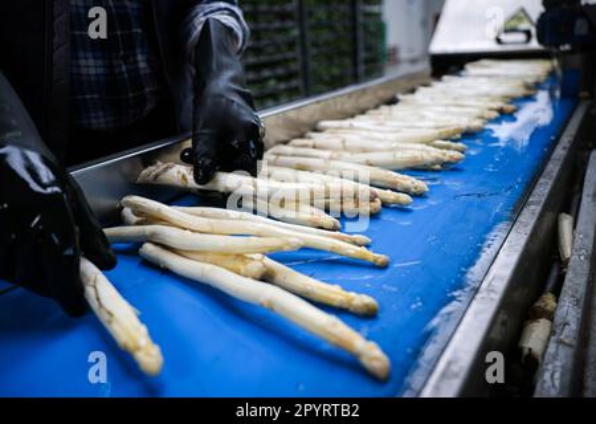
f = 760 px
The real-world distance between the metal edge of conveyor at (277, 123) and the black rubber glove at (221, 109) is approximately 0.258 meters.
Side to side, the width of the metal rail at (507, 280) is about 0.044 meters.
